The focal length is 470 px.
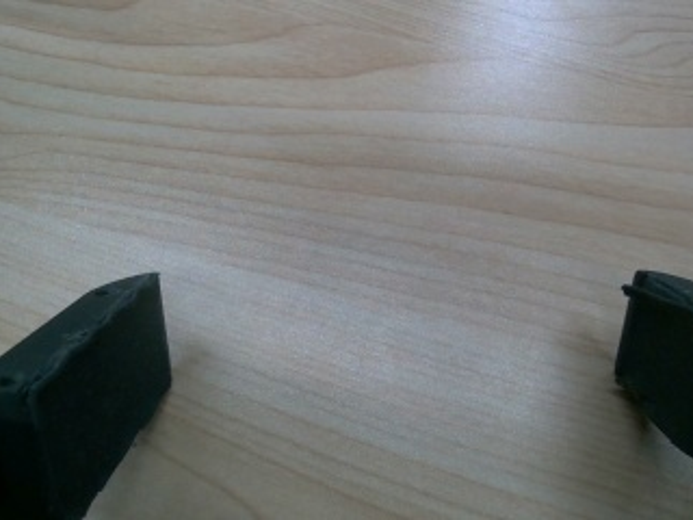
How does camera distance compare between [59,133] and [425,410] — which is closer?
[425,410]

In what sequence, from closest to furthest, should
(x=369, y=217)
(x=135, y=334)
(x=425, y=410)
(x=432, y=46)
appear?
(x=135, y=334)
(x=425, y=410)
(x=369, y=217)
(x=432, y=46)

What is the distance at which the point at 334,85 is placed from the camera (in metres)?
0.14

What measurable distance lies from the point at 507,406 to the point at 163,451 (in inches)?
2.70

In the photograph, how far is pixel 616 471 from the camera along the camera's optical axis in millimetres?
88

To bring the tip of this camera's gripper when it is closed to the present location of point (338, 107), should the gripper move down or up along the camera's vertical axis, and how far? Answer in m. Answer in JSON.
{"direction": "up", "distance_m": 0.049}

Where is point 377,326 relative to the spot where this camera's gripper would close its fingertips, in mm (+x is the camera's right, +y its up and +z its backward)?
(-3, -8, 9)

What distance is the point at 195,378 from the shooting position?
0.10 metres

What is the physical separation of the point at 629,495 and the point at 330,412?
5.8 cm

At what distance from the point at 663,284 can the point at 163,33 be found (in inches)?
5.93

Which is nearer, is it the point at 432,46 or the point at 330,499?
the point at 330,499

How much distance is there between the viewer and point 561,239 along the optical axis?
112mm

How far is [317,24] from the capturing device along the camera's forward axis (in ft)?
0.49

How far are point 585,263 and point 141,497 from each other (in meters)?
0.11

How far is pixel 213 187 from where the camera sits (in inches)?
4.74

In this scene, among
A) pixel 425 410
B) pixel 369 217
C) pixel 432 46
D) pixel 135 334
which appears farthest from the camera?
pixel 432 46

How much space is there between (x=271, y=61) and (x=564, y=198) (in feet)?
0.30

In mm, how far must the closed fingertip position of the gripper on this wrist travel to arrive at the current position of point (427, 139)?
43

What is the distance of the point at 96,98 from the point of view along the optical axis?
0.444ft

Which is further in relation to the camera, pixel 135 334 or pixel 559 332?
pixel 559 332

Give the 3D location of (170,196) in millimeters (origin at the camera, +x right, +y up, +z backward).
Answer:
(-45, 16, -119)

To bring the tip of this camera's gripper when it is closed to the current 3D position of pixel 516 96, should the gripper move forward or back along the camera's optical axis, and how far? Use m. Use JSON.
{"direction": "forward", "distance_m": 0.021}

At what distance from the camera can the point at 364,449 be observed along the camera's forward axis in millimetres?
91

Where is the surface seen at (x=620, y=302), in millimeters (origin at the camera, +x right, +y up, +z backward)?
(61, -9, -104)

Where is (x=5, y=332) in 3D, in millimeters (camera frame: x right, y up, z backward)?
(-75, -16, -103)

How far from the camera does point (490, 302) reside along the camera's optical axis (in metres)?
0.10

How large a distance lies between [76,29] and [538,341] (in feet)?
0.54
